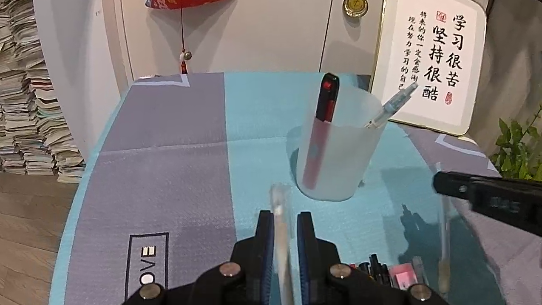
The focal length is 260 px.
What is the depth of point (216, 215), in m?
0.229
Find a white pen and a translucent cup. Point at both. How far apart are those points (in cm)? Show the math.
White pen: pixel (401, 97), depth ≈ 18.4 cm
Translucent cup: pixel (335, 153), depth ≈ 21.2 cm
Offset in the image plane ≈ 6.4 cm
Depth offset = 21.2 - 18.4 = 2.8 cm
Total distance = √(offset in the image plane² + depth offset²) = √(6.4² + 2.8²) = 7.0 cm
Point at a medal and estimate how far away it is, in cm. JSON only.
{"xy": [354, 5], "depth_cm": 55.1}
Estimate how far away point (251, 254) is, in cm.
8.6
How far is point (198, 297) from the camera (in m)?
0.062
